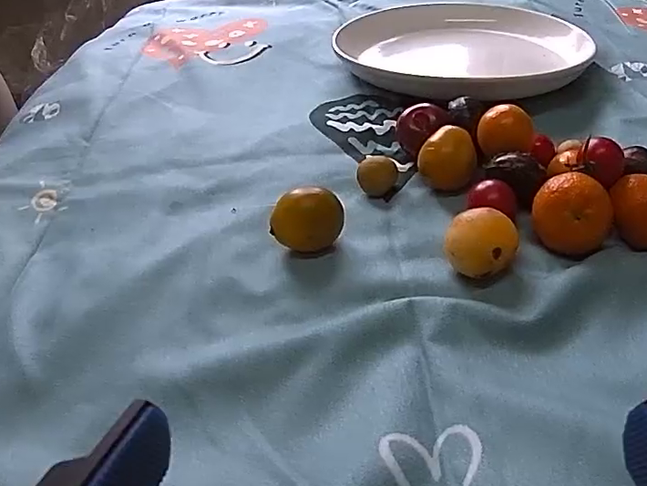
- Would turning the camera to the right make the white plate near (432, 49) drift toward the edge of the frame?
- no
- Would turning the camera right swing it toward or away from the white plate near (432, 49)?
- toward
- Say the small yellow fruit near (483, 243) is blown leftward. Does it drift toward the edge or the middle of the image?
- the middle
